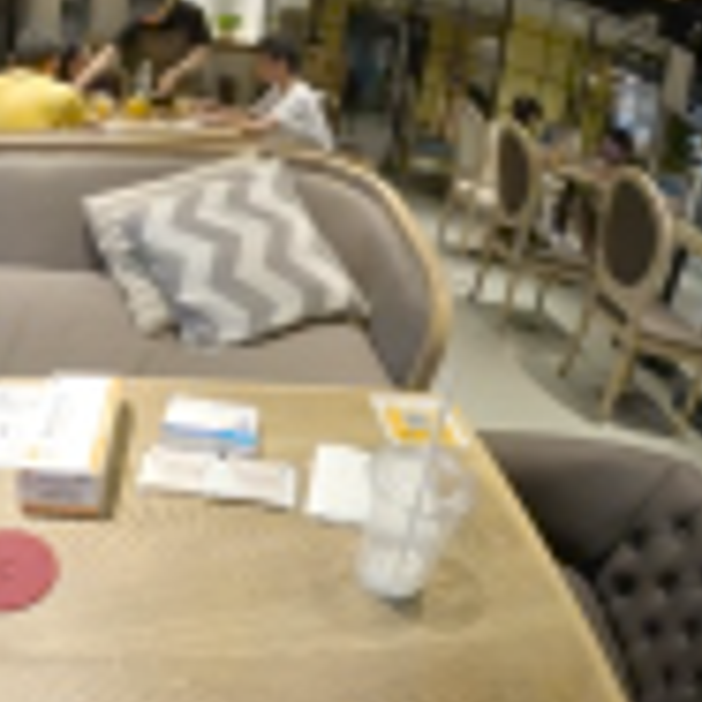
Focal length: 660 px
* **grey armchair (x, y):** <675, 577>
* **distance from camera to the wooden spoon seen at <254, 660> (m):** wooden spoon not visible
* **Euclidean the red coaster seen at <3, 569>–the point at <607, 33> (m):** 7.4
